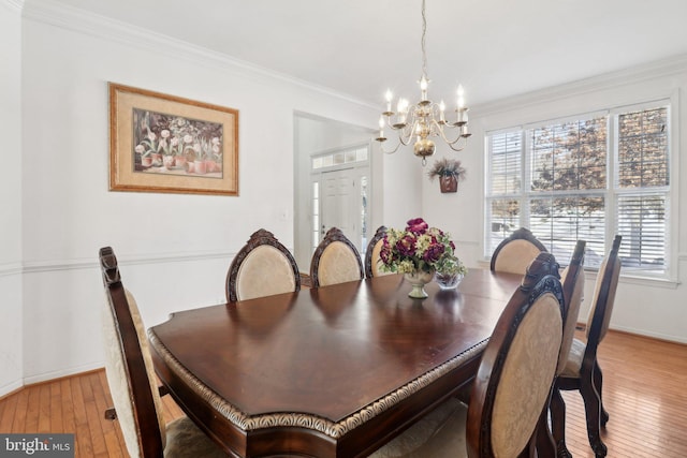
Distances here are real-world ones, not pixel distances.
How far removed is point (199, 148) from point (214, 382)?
8.51 feet

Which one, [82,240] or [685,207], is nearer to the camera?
[82,240]

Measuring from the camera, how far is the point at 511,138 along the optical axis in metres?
4.33

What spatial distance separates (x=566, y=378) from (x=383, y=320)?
1024 millimetres

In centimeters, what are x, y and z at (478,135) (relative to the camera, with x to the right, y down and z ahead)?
(180, -125, 461)

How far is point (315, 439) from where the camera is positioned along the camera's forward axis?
2.38 feet

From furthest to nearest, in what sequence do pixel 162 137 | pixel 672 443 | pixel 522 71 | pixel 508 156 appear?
pixel 508 156 > pixel 522 71 > pixel 162 137 > pixel 672 443

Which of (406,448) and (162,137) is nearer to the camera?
(406,448)

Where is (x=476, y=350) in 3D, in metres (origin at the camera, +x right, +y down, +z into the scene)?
(0.44, 0.41, 1.16)

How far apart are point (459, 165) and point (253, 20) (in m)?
3.25

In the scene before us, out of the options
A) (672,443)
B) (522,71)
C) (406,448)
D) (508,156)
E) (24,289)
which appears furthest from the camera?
(508,156)

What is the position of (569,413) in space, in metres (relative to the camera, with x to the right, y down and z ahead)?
(1.39, 1.14, 2.12)

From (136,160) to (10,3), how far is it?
1160 mm

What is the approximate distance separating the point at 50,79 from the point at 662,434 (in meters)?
4.39

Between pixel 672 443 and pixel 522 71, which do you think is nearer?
pixel 672 443

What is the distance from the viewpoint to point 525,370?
83 cm

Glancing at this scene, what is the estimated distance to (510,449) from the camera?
0.84 metres

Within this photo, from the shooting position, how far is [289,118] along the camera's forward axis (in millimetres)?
3668

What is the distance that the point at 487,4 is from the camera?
2.33 m

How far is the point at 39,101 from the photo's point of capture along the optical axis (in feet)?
7.77

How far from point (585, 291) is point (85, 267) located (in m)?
4.74

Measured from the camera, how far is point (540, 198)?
4.09 m

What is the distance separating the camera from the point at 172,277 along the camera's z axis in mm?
2957
